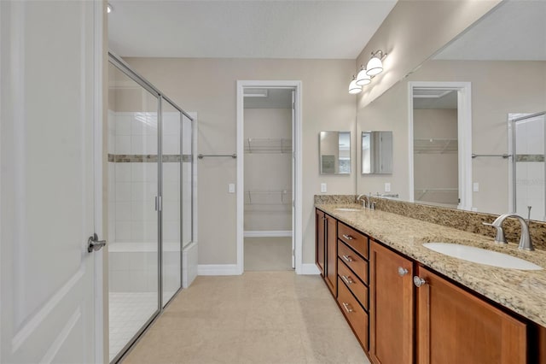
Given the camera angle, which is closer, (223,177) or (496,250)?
(496,250)

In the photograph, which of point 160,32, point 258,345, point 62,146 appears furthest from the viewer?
point 160,32

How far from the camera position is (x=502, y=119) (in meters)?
1.12

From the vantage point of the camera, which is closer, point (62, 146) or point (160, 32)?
point (62, 146)

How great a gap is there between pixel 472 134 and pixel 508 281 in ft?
3.17

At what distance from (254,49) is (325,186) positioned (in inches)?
72.3

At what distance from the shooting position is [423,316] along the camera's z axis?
89cm

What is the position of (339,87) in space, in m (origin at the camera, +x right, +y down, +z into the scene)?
(0.85, -1.19, 2.80)

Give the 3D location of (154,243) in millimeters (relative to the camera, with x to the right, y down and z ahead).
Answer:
(-1041, 545, 1952)

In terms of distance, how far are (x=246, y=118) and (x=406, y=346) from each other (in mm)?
4201

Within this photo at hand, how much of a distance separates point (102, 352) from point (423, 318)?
1333 mm

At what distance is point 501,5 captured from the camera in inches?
44.1

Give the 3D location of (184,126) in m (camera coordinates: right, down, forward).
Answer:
(-1.00, -0.63, 2.50)

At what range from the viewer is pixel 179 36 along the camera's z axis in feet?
7.76

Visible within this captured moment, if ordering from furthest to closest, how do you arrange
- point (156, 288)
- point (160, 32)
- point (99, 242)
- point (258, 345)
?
point (160, 32) > point (156, 288) > point (258, 345) > point (99, 242)

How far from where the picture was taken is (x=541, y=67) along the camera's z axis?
96 cm

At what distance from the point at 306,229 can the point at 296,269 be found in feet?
1.71

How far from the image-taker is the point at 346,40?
242 centimetres

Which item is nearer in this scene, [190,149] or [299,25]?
[299,25]

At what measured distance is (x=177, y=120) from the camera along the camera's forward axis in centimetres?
234

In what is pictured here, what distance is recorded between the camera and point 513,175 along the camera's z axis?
1.07 m

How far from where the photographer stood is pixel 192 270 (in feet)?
8.39

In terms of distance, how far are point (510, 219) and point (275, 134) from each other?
3797mm
